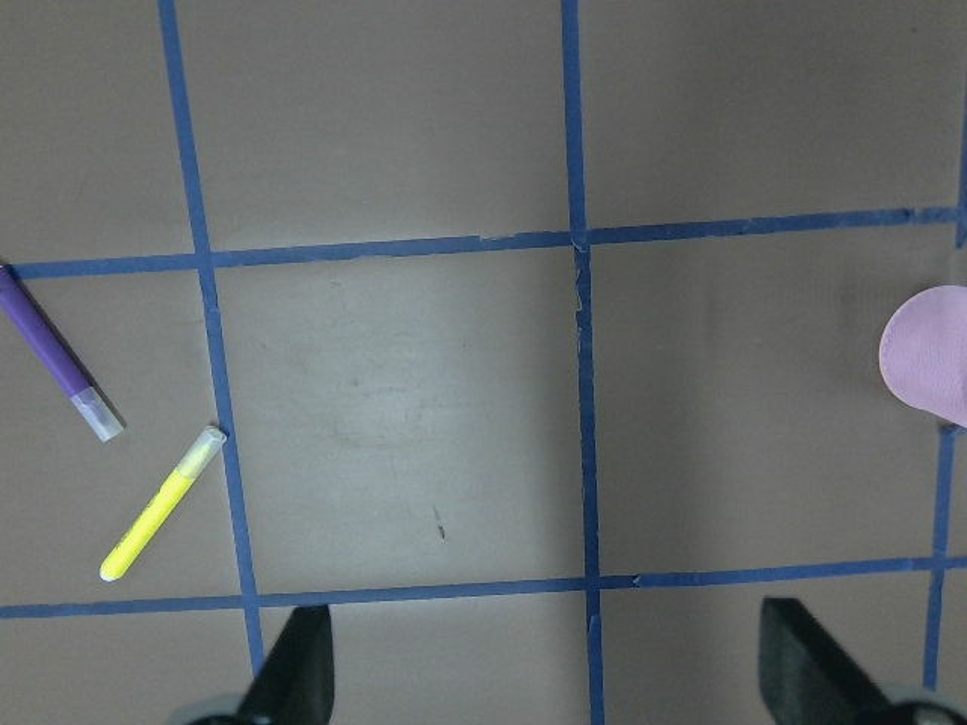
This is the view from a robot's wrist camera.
<question>In the wrist camera's image, what's the vertical gap between the purple pen at (x=52, y=355) and the gripper's pointing direction? Roughly is fine. Write numbers in words.</question>
<answer>Three centimetres up</answer>
<question>For alignment with the purple pen at (x=52, y=355), what lateral step should the arm take? Roughly is fine. Write numbers in words.</question>
<answer>Thirty centimetres left</answer>
<question>If the hand keeps moving straight where it points, how far until the fingertips are level with the purple pen at (x=52, y=355)? Roughly is fine. Write numbers in words.</question>
<answer>Thirty centimetres</answer>
